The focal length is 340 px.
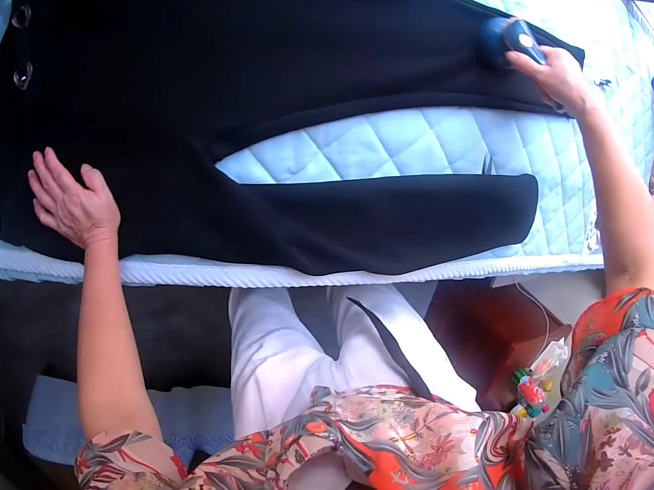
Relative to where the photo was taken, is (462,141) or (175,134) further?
(462,141)

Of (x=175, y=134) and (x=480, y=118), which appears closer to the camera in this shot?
(x=175, y=134)

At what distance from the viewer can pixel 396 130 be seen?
40.6 centimetres

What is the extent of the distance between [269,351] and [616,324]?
1.576 feet

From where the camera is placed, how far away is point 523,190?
0.49 m

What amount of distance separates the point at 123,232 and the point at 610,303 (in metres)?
0.52

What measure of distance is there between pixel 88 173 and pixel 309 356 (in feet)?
1.40

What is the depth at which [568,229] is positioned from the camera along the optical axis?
626 mm

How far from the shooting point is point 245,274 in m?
0.46

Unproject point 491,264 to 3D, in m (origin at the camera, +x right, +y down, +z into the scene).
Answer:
(0.312, 0.038, 0.584)

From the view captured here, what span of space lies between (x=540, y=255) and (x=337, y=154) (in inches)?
20.41

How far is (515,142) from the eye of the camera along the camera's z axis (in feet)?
1.53

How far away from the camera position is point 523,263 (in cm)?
61.5

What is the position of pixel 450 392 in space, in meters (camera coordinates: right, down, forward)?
(0.161, 0.196, 0.392)

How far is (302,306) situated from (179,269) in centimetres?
48.0

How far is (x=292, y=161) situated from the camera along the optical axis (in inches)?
15.83

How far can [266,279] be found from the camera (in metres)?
0.47

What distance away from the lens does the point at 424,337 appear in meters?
0.54

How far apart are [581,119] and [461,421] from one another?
1.089 ft

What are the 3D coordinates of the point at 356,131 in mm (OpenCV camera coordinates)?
(36, -140, 397)
